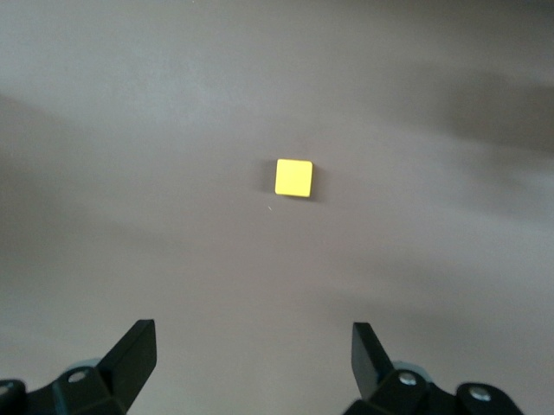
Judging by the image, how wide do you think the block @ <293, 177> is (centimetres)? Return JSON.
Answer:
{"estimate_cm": 4.9}
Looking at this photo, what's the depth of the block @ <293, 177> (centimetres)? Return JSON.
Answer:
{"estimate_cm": 47.2}
